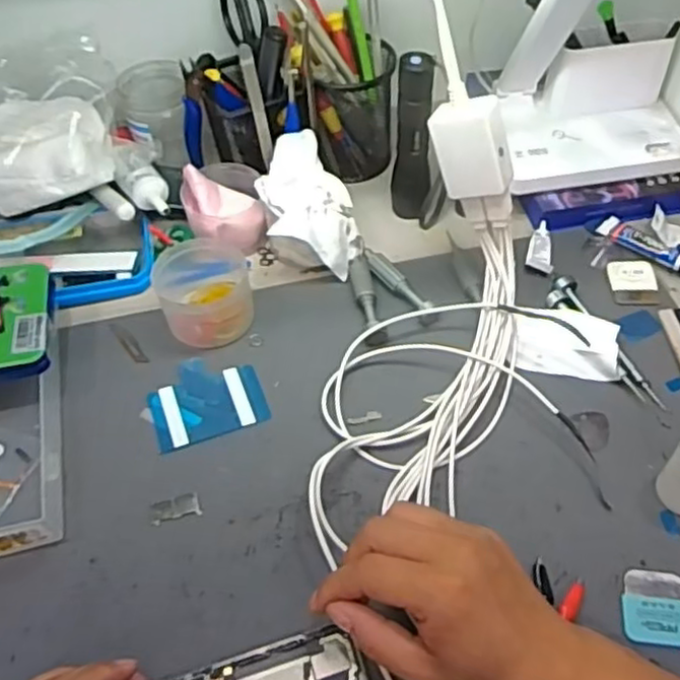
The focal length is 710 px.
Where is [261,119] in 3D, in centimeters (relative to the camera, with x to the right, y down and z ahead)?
(-5.9, -17.0, 56.2)

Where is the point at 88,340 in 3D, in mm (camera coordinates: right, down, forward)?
(-182, 1, 538)

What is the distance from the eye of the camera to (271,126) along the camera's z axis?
571 mm

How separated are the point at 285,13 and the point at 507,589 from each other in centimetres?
48.0

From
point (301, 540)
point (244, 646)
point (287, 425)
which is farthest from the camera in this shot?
point (287, 425)

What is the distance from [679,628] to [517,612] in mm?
122

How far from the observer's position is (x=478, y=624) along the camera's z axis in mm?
310

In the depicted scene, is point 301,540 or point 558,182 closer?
point 301,540

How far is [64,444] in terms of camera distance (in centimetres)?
48.1

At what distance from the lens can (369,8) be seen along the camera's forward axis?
607mm

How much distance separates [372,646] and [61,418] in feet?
0.903

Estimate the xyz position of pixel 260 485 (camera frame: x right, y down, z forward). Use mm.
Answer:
(-50, 92, 452)

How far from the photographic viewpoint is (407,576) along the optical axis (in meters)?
0.321

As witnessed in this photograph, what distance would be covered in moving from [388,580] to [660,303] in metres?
0.337

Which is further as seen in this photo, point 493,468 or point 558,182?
point 558,182

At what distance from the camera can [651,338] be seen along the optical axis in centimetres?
51.0

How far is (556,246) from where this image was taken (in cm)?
57.4

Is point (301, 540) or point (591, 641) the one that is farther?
point (301, 540)

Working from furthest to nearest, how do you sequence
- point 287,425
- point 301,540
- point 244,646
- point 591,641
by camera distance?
point 287,425 → point 301,540 → point 244,646 → point 591,641

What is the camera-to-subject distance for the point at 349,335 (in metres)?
0.517

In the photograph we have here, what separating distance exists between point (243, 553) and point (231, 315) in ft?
0.588

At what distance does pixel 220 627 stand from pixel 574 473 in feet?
0.772

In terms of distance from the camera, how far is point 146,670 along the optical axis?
1.250 feet
